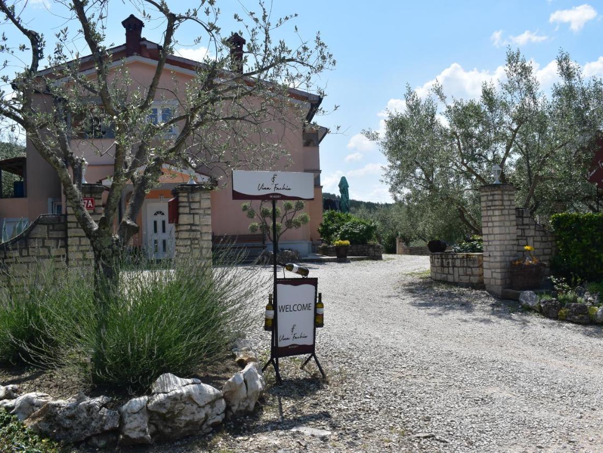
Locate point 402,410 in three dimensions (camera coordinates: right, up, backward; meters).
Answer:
(0.96, -1.75, -4.79)

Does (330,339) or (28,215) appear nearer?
(330,339)

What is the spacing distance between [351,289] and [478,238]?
407cm

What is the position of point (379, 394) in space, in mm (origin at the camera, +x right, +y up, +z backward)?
(793, -1711, -5127)

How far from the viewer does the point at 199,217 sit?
27.7ft

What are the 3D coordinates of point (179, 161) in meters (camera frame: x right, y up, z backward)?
(-1.82, 0.97, -7.53)

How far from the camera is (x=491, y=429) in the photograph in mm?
4464

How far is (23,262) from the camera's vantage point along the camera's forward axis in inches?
304

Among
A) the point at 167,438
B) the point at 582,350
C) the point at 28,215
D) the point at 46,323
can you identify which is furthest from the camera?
the point at 28,215

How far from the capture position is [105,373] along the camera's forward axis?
4.41 meters

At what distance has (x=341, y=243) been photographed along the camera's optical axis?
18.8 meters

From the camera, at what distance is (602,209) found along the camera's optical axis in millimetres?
14064

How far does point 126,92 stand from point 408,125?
836cm

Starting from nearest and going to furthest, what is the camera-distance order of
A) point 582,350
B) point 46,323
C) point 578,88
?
point 46,323, point 582,350, point 578,88

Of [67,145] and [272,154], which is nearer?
[67,145]

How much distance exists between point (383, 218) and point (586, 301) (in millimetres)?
24532

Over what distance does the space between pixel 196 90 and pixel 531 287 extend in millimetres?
8064

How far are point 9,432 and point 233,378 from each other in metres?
1.84

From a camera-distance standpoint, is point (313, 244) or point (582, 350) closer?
point (582, 350)

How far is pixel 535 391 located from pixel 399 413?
171 centimetres

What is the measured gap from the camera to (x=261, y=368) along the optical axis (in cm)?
522

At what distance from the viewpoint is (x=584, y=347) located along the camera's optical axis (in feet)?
24.4

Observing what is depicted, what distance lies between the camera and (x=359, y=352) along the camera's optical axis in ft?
21.2
